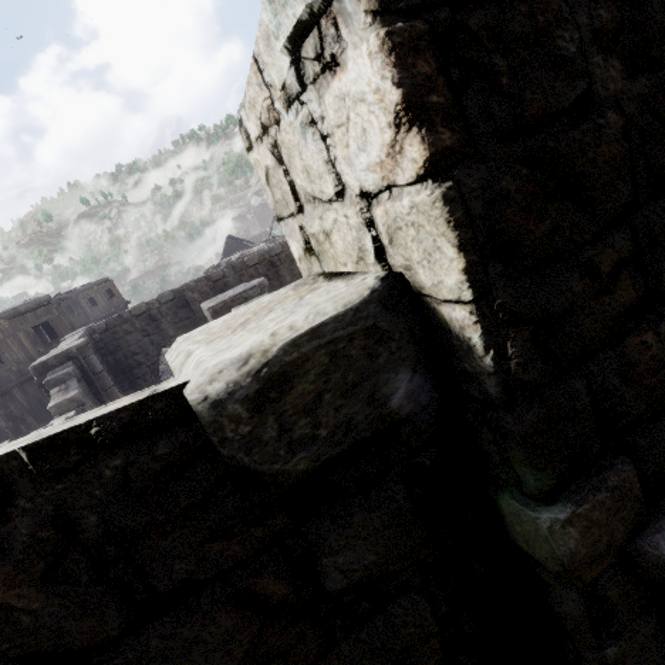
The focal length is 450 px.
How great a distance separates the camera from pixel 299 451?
131cm

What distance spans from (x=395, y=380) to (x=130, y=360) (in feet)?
67.0

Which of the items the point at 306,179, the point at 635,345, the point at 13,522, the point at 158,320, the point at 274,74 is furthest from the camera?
the point at 158,320

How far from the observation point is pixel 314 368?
128 cm

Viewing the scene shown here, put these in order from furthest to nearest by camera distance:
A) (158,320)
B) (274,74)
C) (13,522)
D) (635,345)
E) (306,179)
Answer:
(158,320) → (306,179) → (274,74) → (635,345) → (13,522)

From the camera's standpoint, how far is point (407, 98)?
3.27 ft

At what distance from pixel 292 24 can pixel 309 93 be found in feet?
0.64

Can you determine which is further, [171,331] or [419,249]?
[171,331]

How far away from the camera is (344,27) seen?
1036 mm

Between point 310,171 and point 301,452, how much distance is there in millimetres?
949

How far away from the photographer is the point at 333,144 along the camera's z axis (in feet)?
4.44

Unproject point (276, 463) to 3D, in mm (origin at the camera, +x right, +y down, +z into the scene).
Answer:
(-153, 366, 1293)

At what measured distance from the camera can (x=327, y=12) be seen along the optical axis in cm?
106

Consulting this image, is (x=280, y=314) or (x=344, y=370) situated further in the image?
(x=280, y=314)

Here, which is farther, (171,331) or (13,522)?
(171,331)

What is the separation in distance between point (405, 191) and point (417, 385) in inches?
23.7

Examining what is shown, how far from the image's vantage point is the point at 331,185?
150 centimetres

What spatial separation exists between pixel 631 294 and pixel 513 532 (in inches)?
34.3

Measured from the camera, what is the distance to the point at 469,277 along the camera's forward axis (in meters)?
1.12

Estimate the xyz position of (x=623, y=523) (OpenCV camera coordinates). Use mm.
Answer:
(922, 603, 1397)

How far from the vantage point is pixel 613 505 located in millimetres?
1367

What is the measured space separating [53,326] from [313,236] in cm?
2429

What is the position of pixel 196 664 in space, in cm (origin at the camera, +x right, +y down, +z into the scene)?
(-39, 96, 137)
